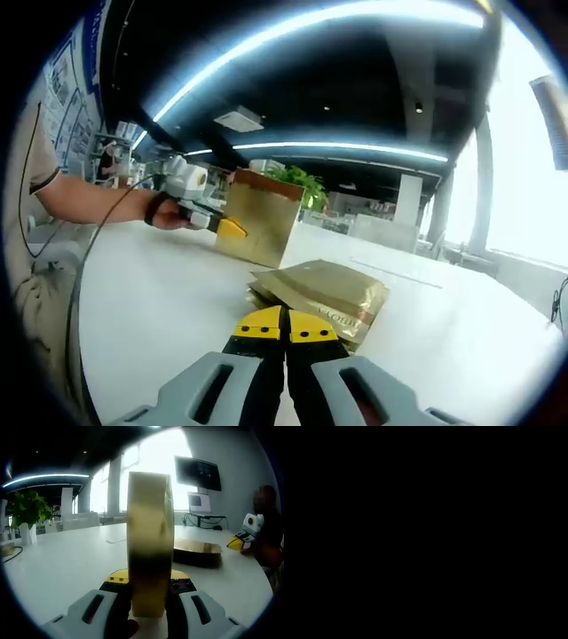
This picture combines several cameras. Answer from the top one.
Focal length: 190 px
[request] Depth to the mask box @ (262,217), please.
A) 0.15 metres
B) 0.32 metres
[reply] B)
[request] Report the depth value at the mask packets @ (324,288).
A) 0.32 metres
B) 0.52 metres
C) 0.20 metres
[reply] C)
[request] How far away from the viewer does the surface at (370,107) sit?
A) 2.60 metres
B) 1.85 metres
[reply] A)
[request] Please report the distance between the lens and the surface at (196,300).
A) 0.17 metres
B) 0.35 metres
C) 1.57 metres
D) 0.74 metres
[reply] A)
[request] Between the surface at (312,66) and the surface at (347,224), which is nearer the lens?
A) the surface at (312,66)
B) the surface at (347,224)
[reply] A)
[request] Out of the surface at (150,101) and the surface at (142,215), which one is the farther away?
A) the surface at (150,101)
B) the surface at (142,215)
[reply] A)
[request] Report the depth value at the surface at (423,213).
A) 8.80 metres
B) 4.80 metres
C) 2.62 metres
D) 1.43 metres
[reply] B)
